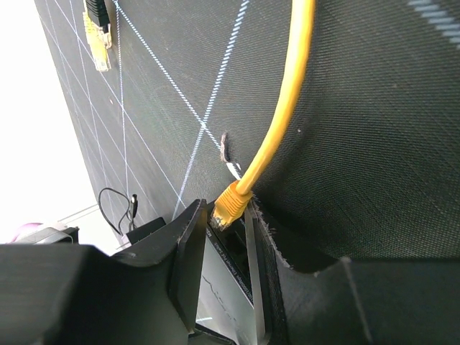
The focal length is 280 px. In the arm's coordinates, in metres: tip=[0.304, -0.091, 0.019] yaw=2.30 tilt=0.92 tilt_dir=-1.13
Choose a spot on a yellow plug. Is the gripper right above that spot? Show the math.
Yellow plug: at (231, 203)
Going straight down, the gripper lands at: (225, 206)
Error right in the picture ≈ 0.009 m
Error up in the picture ≈ 0.010 m
Picture right, in the arm's axes = (cos(yaw), sin(yaw)) = (cos(2.30), sin(2.30)) = (-0.666, 0.746)
Picture up, in the arm's axes = (-sin(yaw), cos(yaw)) = (-0.746, -0.666)
Move = error right × picture right + error up × picture up = 0.009 × (-0.666, 0.746) + 0.010 × (-0.746, -0.666) = (-0.013, 0.000) m
Target = tip + move = (0.304, -0.091) + (-0.013, 0.000) = (0.291, -0.091) m
Distance to move = √((-0.013)² + 0.000²) = 0.013 m
Lined up (within 0.02 m)? 0.013 < 0.02, so yes
